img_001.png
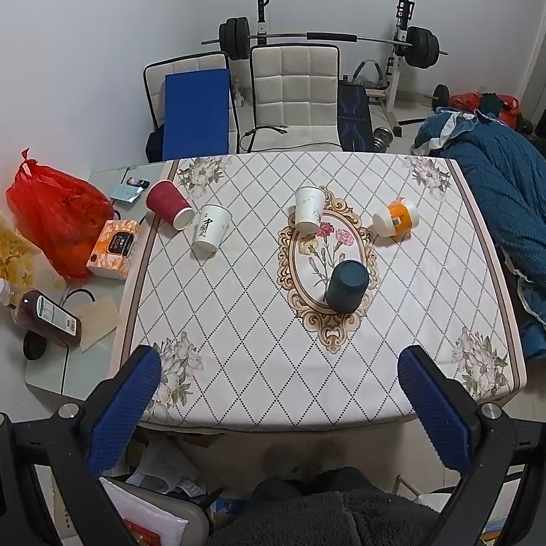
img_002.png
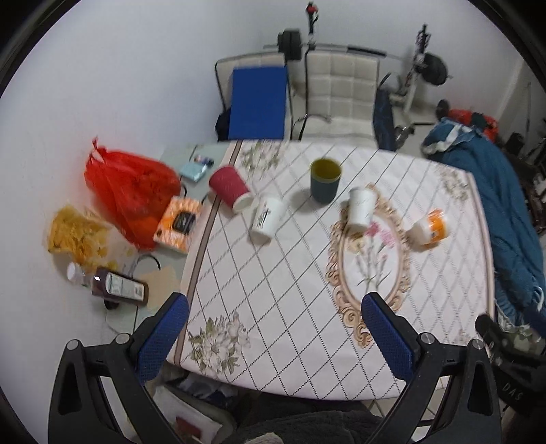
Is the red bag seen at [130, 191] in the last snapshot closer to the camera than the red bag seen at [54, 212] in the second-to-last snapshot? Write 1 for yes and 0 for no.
1
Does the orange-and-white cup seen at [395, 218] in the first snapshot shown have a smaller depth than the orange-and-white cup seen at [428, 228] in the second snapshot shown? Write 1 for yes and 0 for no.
0
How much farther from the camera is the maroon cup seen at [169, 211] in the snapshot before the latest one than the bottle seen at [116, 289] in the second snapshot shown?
0.283 m
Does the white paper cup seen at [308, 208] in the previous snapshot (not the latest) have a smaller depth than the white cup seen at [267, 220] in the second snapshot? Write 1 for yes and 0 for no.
0
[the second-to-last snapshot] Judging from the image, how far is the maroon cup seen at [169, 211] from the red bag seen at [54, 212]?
0.284 m
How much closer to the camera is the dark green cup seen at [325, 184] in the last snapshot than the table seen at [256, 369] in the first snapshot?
0.082 m
